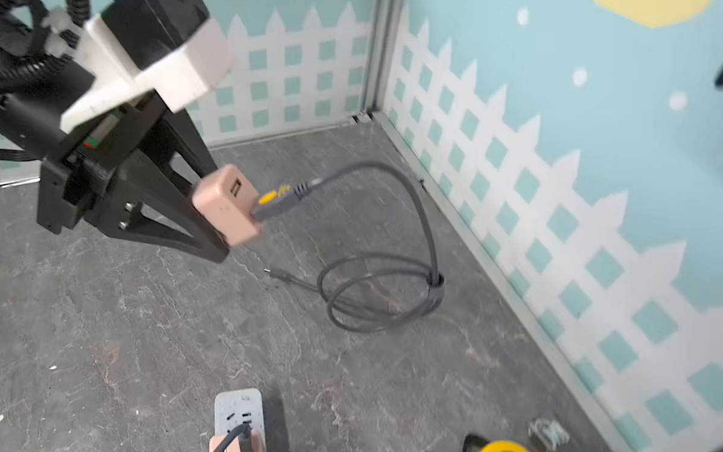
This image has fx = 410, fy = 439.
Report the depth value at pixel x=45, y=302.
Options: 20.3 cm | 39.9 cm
39.9 cm
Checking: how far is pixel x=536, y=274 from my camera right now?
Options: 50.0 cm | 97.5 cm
50.0 cm
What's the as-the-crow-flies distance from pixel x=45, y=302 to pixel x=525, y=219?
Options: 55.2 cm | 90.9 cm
55.2 cm
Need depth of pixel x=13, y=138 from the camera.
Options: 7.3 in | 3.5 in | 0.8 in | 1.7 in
7.3 in
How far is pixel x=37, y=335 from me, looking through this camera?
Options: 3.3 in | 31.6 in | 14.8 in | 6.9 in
14.8 in
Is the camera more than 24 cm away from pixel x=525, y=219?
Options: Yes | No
Yes
